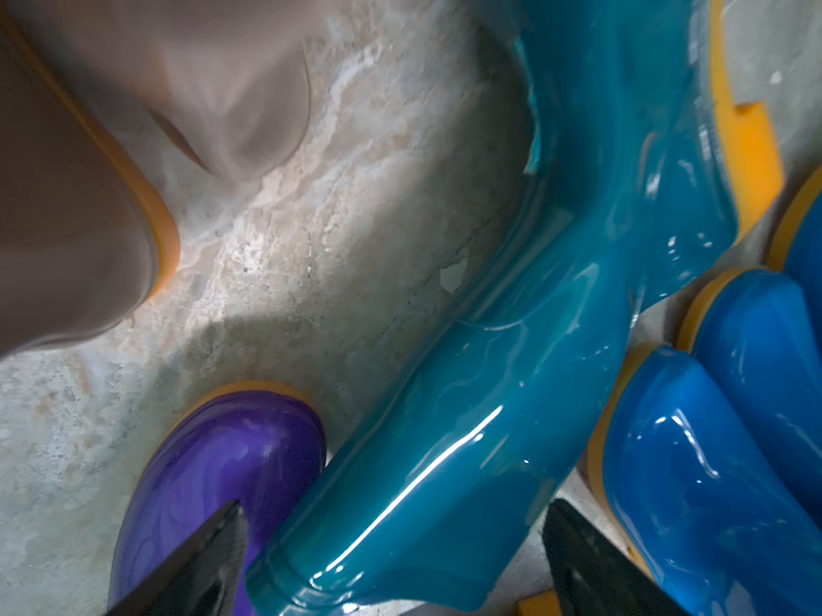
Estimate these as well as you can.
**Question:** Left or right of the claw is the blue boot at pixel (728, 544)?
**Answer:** Right

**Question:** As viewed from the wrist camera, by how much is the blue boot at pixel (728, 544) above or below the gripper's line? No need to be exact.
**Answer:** 119 mm down

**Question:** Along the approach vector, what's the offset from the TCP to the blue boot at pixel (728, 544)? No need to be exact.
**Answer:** 63 mm

